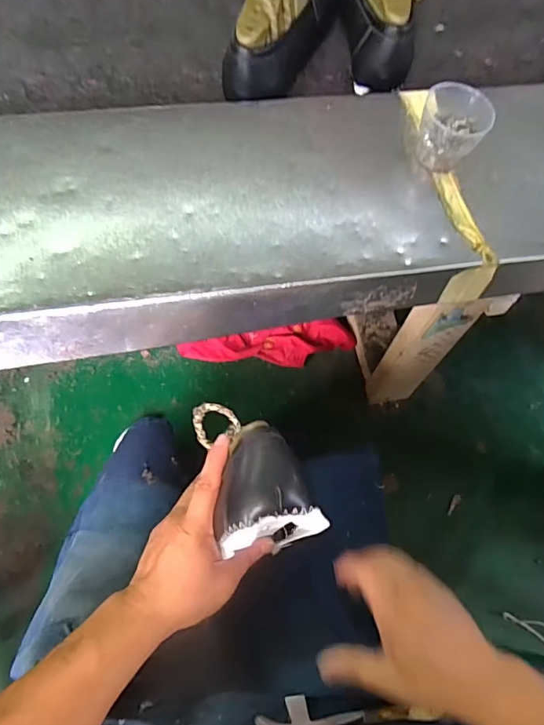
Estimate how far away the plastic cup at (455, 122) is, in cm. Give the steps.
Opposite edges: (447, 81), (447, 172)
Physical size ≈ 8.6 cm
Size in pixels = 172 − 81 = 91 px
Focal length ≈ 470 px
Distance = focal length × physical size ÷ size in pixels = 470 × 8.6 ÷ 91 = 44.4 cm
